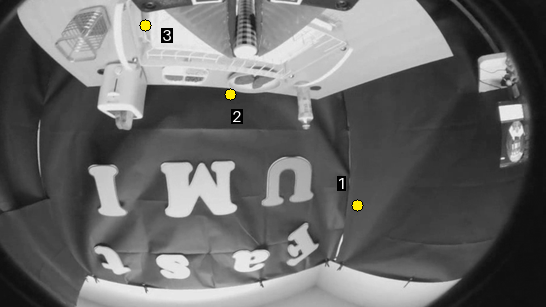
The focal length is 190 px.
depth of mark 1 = 101.0 centimeters.
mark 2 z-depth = 83.7 centimeters.
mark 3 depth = 22.7 centimeters.
